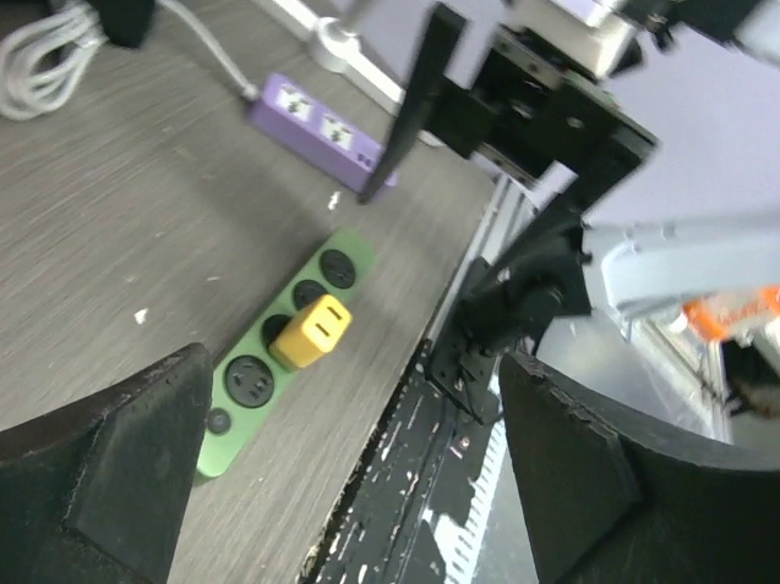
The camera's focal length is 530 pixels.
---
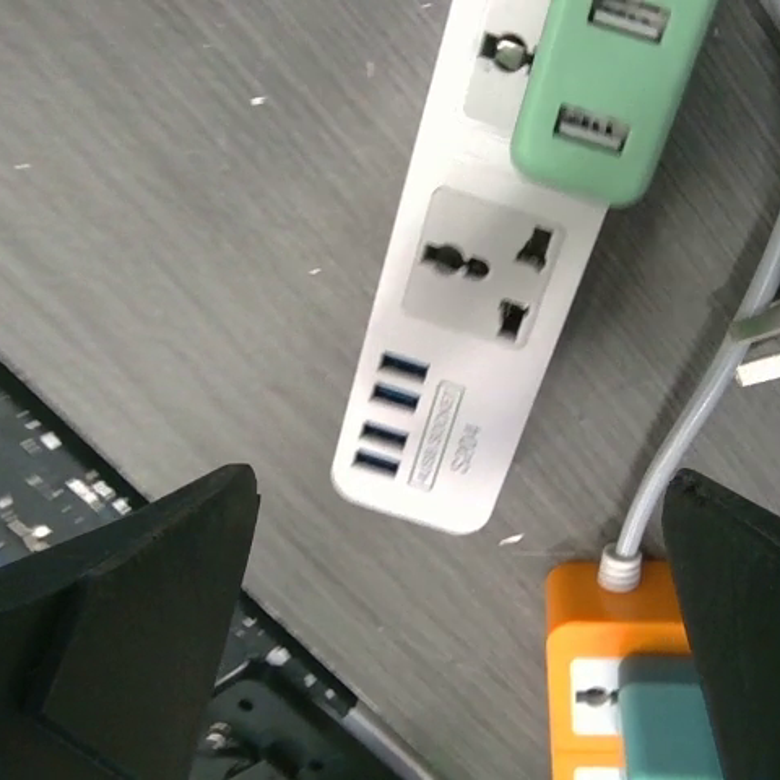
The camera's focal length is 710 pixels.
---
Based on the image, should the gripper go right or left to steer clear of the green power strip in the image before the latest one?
Right
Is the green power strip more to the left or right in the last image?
Right
